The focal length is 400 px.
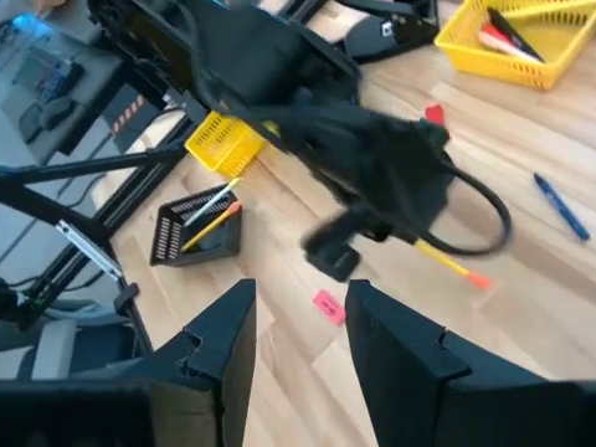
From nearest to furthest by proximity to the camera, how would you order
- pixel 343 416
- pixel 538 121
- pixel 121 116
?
pixel 343 416 → pixel 538 121 → pixel 121 116

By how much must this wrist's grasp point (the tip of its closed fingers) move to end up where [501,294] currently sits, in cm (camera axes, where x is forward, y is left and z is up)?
(32.3, -20.7, -5.5)

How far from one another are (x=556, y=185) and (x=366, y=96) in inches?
11.59

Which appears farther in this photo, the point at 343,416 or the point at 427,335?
the point at 343,416

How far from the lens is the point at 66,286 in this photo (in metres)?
0.82

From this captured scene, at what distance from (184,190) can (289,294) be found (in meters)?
0.33

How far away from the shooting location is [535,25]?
53.3 cm

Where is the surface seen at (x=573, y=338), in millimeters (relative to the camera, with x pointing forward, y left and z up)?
(391, -254, -106)

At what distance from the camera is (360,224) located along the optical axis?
0.39 meters

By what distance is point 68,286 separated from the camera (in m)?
0.82

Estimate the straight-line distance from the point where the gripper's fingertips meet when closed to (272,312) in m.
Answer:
0.46

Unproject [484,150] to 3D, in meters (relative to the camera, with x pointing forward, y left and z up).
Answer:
(0.508, -0.226, 0.088)

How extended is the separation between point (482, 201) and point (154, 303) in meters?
0.52

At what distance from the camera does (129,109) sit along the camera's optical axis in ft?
9.09

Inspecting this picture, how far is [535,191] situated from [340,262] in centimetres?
24.2

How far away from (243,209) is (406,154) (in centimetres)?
41.7

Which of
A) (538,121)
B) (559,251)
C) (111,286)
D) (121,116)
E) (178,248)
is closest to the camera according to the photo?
(559,251)

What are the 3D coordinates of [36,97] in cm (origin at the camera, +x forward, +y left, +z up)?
(111.3, 76.0, 36.7)

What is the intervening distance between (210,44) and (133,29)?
0.567 ft

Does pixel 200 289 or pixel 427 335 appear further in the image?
pixel 200 289

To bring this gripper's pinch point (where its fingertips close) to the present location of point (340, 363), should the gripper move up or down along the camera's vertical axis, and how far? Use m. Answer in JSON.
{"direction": "down", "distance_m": 0.146}

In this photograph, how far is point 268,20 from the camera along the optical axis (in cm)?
29.4

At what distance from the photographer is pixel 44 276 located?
0.82 meters

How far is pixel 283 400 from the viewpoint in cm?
49.4

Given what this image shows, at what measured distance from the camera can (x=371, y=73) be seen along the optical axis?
64.8 centimetres

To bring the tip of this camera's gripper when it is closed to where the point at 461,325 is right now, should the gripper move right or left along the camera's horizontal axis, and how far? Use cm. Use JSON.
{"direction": "right", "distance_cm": 16.9}

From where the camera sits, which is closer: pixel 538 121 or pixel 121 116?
pixel 538 121
